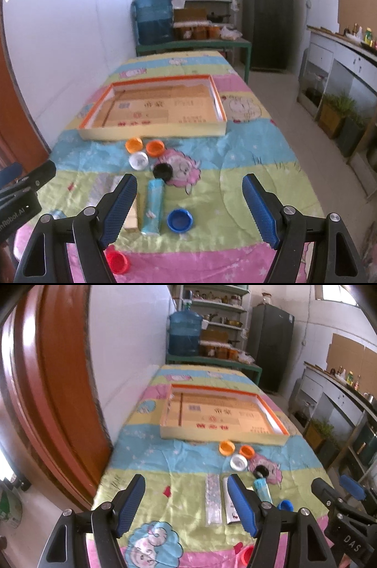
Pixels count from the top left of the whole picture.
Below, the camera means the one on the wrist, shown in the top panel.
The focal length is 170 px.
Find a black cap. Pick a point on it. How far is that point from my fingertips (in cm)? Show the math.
Where the fingertips would meet: pixel (192, 177), depth: about 12.9 cm
Black cap: pixel (162, 170), depth: about 24.3 cm
Forward = object depth - fingertip depth = 24.3 - 12.9 = 11.4 cm
Right of the fingertips: about -4.3 cm
Down from the fingertips: about 2.3 cm
Distance = sqrt(forward^2 + right^2 + down^2) = sqrt(11.4^2 + (-4.3)^2 + 2.3^2) = 12.4 cm
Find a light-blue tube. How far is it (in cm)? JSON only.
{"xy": [153, 206], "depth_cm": 19.7}
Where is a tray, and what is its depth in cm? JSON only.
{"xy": [153, 132], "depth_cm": 30.2}
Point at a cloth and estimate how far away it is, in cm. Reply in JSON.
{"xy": [248, 163], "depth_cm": 26.0}
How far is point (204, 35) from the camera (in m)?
1.074
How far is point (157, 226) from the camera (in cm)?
17.6
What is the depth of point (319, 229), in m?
0.054
